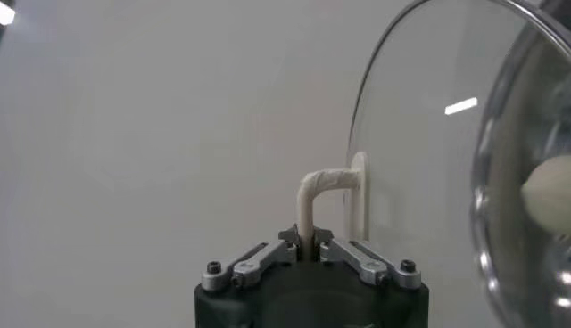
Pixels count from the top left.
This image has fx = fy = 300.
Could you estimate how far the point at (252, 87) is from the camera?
approx. 23.6 in
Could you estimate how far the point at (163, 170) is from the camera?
approx. 22.7 in
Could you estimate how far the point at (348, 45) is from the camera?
approx. 24.7 in
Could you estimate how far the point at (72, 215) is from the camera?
approx. 22.8 in
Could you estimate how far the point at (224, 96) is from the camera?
approx. 23.5 in
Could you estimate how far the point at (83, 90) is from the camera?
approx. 24.9 in
